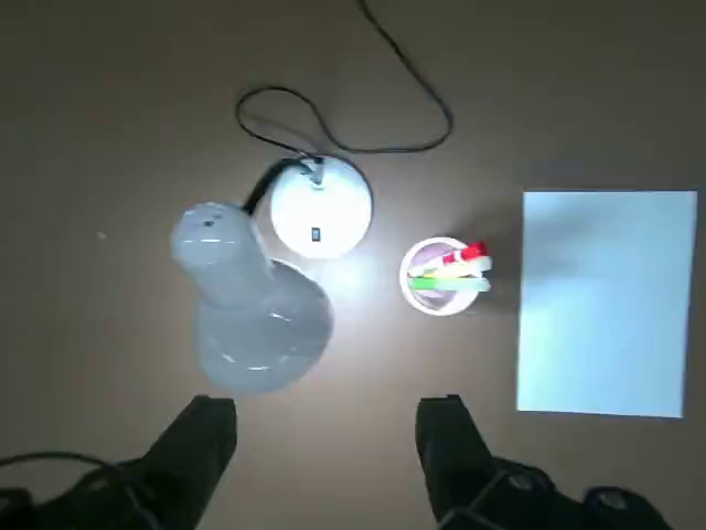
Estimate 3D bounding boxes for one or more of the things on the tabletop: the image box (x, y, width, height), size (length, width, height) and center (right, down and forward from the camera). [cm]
1. white cup: [399, 237, 80, 79], [9.1, 8.2, 8.6], [10.0, 1.3, 53.5] cm

